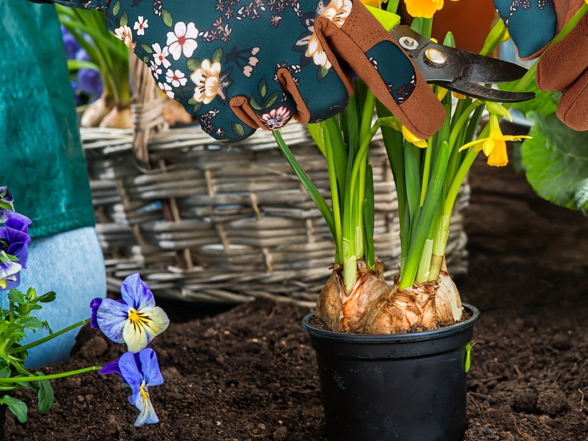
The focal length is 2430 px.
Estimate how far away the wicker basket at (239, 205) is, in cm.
181.9
